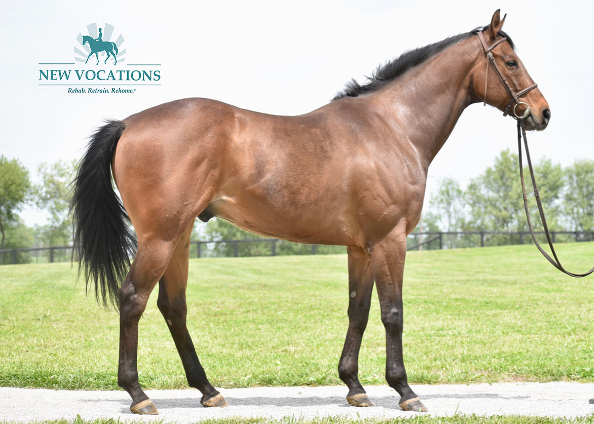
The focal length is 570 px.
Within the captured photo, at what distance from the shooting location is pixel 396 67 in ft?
17.3

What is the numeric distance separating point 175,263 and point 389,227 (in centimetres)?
179

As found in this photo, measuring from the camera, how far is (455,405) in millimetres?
4828

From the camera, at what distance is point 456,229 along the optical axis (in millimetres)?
62719

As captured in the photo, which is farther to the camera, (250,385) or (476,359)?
(476,359)

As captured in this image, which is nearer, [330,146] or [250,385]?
[330,146]

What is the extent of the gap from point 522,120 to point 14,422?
472 cm

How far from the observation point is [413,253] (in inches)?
1152

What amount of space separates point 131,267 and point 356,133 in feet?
6.92

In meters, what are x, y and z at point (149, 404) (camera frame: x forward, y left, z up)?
(4.44, 1.15, -1.49)

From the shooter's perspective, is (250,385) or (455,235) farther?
(455,235)

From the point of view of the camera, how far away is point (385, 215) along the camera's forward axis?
15.1 feet

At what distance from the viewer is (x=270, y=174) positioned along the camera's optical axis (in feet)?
14.7

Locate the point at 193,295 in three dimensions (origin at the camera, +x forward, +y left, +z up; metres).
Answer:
(14.26, 2.59, -2.08)

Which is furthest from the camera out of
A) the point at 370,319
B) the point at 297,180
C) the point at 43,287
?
the point at 43,287

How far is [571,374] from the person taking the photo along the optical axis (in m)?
6.04

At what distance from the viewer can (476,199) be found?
201 ft

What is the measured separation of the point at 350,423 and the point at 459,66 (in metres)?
3.19

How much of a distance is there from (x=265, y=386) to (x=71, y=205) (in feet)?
8.54

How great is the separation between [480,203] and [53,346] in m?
58.0

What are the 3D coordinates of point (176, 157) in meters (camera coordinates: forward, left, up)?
(4.30, 0.91, 0.41)

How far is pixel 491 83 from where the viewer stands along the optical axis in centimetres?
506

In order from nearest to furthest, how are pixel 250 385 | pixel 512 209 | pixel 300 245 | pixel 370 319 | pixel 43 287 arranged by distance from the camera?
pixel 250 385, pixel 370 319, pixel 43 287, pixel 300 245, pixel 512 209
